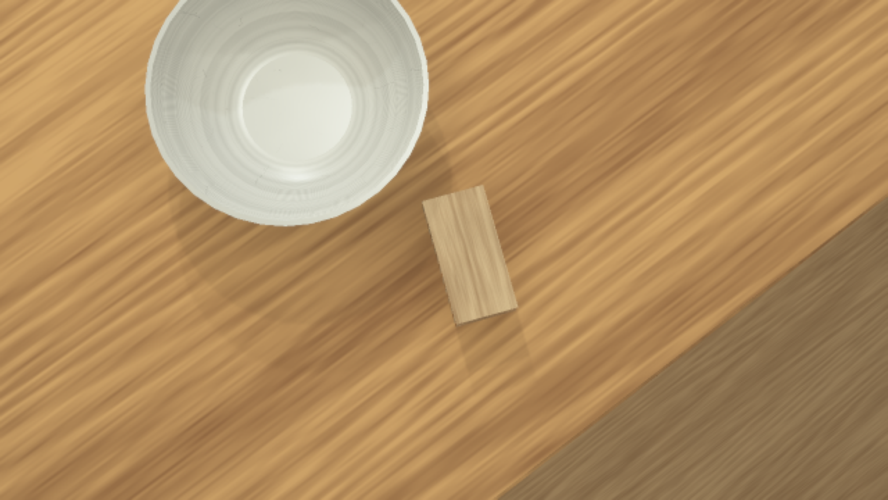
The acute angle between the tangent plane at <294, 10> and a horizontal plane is 43 deg.
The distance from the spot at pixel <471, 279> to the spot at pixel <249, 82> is 7.2 in.
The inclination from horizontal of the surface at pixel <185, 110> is 51 deg.
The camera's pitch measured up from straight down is 8 deg.
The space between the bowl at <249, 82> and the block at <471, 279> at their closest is 1.0 in.
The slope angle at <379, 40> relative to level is 49 deg.
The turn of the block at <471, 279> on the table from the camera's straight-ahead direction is 18 deg.
